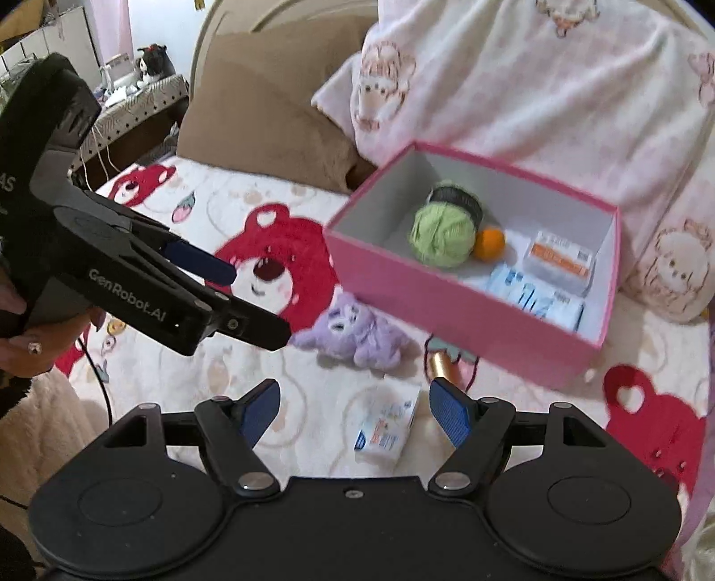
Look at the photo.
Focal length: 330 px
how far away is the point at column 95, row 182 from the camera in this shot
Estimated at 1.000 m.

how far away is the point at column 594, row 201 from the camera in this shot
Estimated at 0.296 m.

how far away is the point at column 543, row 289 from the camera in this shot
Estimated at 0.341 m.

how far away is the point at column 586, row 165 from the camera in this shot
Estimated at 0.300 m.

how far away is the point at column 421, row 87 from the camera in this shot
Estimated at 0.358 m.

